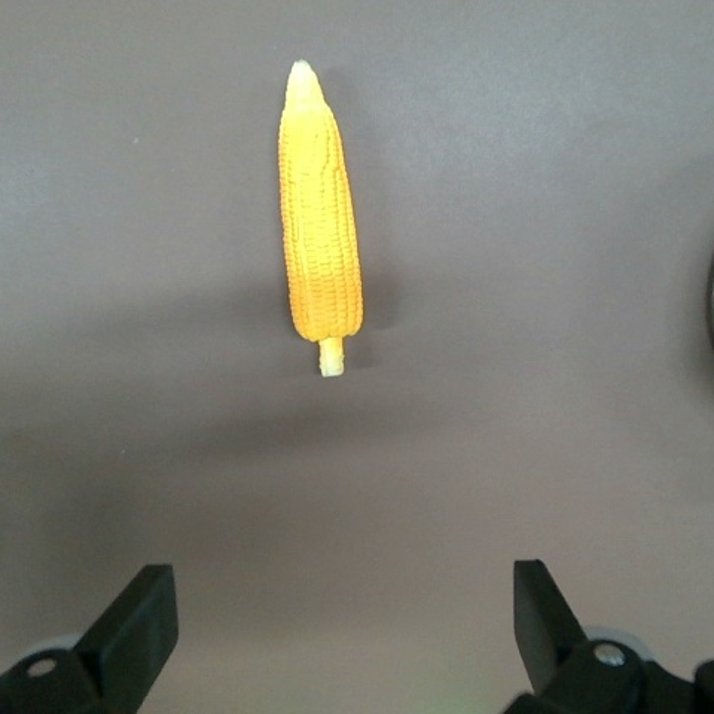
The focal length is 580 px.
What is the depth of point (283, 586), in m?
0.496
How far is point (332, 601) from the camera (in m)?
0.499
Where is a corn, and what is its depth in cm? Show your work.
Location: (323, 264)
Edges: (301, 61), (334, 375)
Span in the image = √((334 − 301)² + (375 − 61)²) = 316 px
True span ≈ 20.9 cm
Depth = focal length × true span ÷ span in the image = 580 × 20.9 ÷ 316 = 38.4 cm
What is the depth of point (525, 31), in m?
0.376
